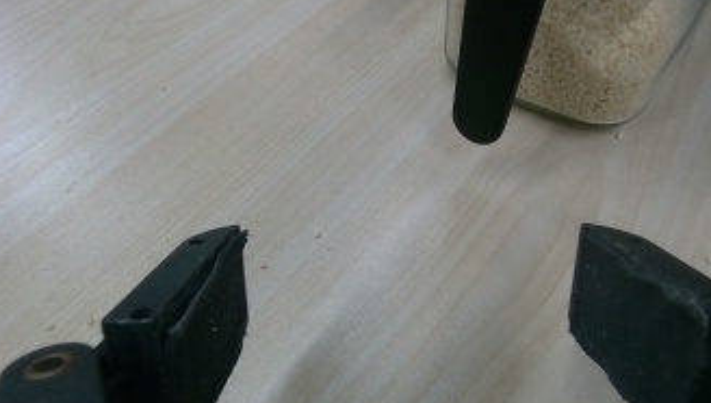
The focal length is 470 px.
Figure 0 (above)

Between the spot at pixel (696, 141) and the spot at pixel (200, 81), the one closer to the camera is the spot at pixel (696, 141).
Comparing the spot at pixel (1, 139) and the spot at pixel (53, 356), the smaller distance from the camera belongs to the spot at pixel (53, 356).
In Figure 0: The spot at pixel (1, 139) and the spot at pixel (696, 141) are 25 centimetres apart.
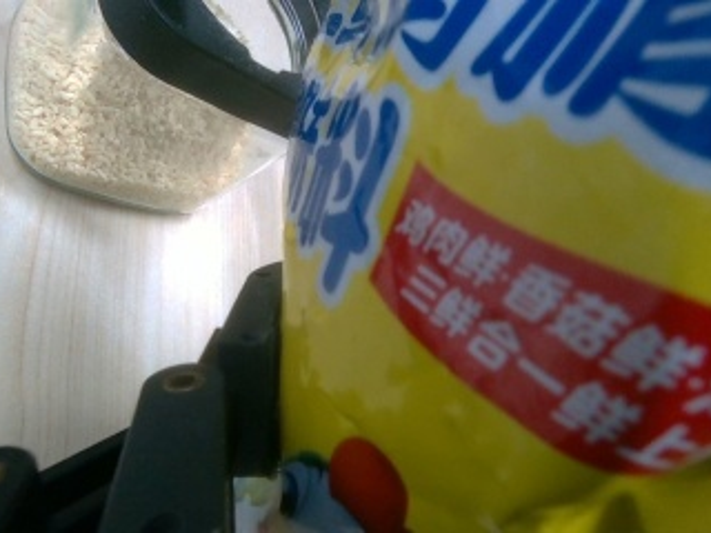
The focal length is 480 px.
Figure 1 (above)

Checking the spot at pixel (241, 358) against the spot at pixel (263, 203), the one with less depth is the spot at pixel (241, 358).
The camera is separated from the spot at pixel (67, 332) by 14 centimetres.
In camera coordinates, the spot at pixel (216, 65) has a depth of 11 centimetres.
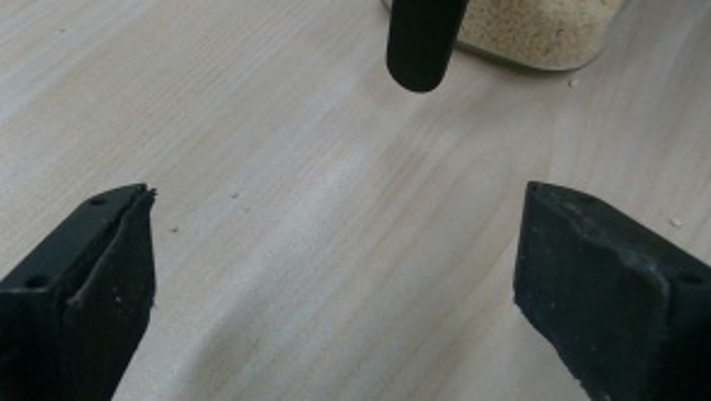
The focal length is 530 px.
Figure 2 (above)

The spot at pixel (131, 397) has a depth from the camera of 12 centimetres.
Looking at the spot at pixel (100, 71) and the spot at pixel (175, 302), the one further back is the spot at pixel (100, 71).
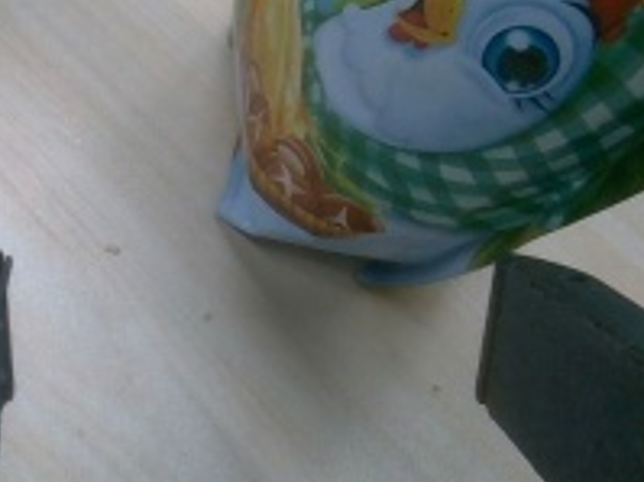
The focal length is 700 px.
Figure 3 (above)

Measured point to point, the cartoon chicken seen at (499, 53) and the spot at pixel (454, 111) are 1 centimetre apart.
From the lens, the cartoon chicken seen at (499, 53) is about 10 centimetres away.
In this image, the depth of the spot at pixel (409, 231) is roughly 14 centimetres.
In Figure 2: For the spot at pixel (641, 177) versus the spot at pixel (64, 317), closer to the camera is the spot at pixel (64, 317).
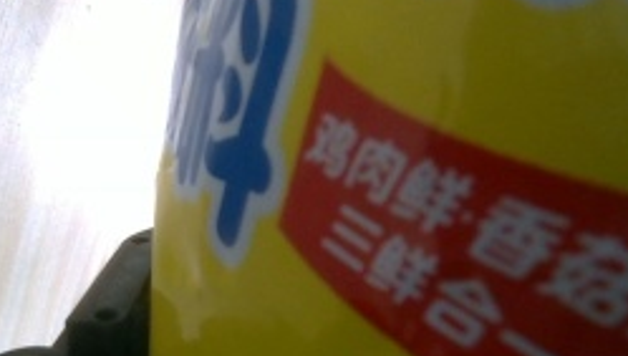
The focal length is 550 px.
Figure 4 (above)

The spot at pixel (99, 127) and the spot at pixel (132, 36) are 4 centimetres apart.
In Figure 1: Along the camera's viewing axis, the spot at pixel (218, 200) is 20 centimetres out.
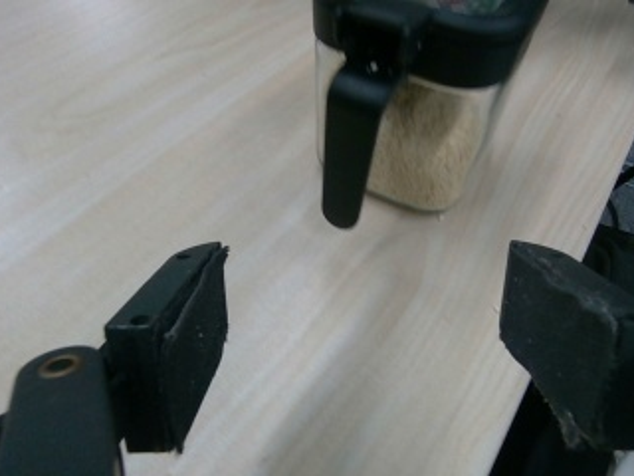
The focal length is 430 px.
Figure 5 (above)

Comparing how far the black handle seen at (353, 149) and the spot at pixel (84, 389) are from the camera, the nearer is the spot at pixel (84, 389).
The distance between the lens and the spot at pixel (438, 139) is 17 centimetres.
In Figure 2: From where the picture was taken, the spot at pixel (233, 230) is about 14 centimetres away.
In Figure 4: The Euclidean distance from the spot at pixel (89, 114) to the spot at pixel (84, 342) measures 18 centimetres.
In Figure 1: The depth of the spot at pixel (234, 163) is 16 centimetres.
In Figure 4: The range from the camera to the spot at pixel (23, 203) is 20 centimetres.
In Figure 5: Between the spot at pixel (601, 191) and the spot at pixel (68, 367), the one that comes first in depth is the spot at pixel (68, 367).
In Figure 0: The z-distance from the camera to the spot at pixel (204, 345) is 8 centimetres.
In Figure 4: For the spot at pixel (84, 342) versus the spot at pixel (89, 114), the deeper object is the spot at pixel (89, 114).
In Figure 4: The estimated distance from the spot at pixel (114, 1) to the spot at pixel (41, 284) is 12 centimetres.
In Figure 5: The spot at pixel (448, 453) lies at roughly 14 centimetres from the camera.
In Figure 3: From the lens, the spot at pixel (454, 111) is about 11 centimetres away.
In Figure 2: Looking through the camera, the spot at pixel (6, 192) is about 14 centimetres away.
